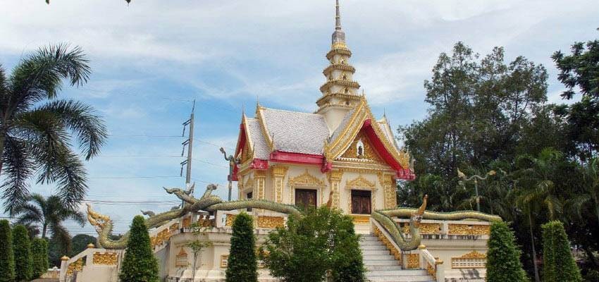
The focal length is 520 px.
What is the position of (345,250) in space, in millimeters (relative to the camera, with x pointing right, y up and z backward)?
(1069, -2537, -12094)

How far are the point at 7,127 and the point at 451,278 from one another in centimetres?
1304

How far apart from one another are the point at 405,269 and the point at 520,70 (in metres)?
21.7

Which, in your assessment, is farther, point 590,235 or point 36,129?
point 590,235

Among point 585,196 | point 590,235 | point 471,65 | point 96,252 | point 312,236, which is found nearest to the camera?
point 312,236

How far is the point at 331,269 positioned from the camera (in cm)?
1262

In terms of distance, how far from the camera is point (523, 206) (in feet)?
74.2

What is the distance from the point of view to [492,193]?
87.4ft

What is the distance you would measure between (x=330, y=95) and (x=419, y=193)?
901cm

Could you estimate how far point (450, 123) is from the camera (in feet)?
105

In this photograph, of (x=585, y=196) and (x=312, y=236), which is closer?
(x=312, y=236)

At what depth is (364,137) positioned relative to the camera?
75.5 ft

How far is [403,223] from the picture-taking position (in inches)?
742

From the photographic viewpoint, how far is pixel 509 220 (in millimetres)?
26109

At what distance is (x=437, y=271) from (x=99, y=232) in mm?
9753

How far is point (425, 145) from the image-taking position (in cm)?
3259

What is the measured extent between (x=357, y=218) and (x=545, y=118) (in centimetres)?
1592

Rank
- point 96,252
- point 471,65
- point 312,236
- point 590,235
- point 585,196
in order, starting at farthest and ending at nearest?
1. point 471,65
2. point 590,235
3. point 585,196
4. point 96,252
5. point 312,236

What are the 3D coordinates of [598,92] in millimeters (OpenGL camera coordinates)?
(14530, 2379, -25375)

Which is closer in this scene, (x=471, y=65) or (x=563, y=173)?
(x=563, y=173)

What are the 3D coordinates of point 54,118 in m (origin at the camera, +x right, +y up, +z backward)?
(-6.54, 0.59, -13.95)

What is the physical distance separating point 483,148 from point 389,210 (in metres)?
16.1

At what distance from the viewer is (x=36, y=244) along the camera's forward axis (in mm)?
26703
